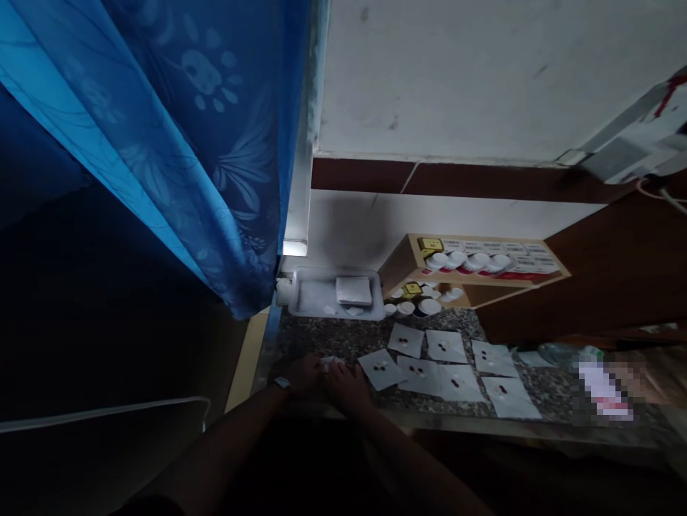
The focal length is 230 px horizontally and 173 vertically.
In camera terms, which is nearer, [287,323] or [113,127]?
[113,127]

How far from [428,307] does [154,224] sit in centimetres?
71.6

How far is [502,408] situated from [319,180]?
0.80m

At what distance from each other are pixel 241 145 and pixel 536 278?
26.42 inches

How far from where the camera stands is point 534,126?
35.4cm

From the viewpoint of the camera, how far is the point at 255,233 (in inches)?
14.70

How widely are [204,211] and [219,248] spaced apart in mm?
131

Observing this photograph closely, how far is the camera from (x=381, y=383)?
0.59m

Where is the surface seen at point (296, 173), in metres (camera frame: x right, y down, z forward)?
(-0.097, -0.230, 0.451)

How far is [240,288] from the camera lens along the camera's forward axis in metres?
0.65

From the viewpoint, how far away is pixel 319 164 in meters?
0.36

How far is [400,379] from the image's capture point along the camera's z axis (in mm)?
608

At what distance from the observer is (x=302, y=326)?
653 millimetres

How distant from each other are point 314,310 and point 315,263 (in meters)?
0.19

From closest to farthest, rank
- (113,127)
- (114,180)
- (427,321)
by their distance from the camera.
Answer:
(113,127) → (114,180) → (427,321)

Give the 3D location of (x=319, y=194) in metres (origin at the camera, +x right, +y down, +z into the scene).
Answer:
(-0.048, -0.163, 0.432)

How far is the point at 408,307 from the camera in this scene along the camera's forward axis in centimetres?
67.1

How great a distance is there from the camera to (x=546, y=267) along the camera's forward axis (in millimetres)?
545

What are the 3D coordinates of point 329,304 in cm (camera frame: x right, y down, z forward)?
(-4.9, 19.2, 70.9)

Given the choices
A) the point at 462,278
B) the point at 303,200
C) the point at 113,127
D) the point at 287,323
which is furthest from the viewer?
the point at 287,323

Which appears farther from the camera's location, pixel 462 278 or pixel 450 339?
pixel 450 339

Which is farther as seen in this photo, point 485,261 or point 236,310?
point 236,310

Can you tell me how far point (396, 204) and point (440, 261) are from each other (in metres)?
0.19
